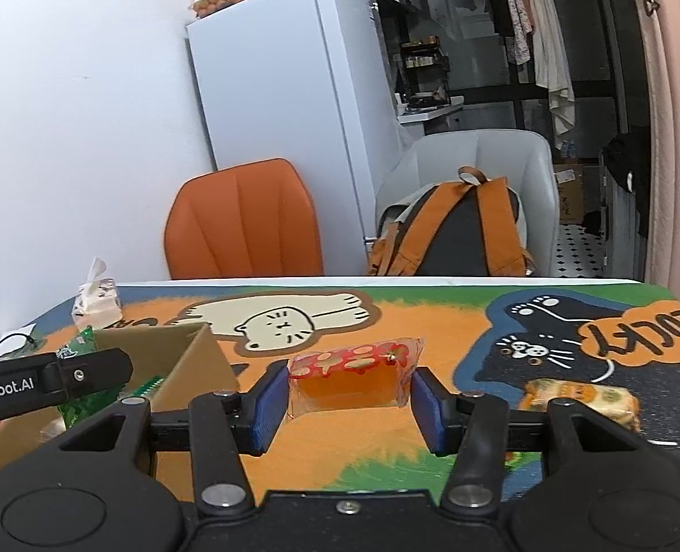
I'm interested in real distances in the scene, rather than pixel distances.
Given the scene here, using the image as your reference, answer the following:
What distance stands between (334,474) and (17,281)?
35.13 inches

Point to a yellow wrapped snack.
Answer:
(585, 400)

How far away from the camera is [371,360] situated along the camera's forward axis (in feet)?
0.439

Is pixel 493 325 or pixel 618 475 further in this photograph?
pixel 493 325

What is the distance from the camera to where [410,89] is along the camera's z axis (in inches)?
117.99

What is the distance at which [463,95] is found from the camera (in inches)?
115.99

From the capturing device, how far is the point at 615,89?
240.5 cm

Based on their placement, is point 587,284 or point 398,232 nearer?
point 587,284

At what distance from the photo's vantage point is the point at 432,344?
44.5 centimetres

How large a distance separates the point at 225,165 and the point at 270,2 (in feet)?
1.833

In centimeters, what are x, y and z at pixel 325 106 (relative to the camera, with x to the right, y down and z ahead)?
(-4.3, -49.2, 115.6)

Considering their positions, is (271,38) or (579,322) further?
(271,38)

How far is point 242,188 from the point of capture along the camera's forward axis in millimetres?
1252

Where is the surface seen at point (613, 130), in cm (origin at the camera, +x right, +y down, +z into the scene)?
(207.1, -110.6, 258.4)

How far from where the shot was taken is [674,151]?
1.103 metres

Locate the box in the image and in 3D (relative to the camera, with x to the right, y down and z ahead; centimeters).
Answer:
(167, 351), at (-16.4, 7.2, 37.6)

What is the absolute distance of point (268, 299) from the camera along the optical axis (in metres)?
0.644

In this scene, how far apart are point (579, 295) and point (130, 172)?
1139mm

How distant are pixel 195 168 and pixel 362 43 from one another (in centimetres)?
68.6
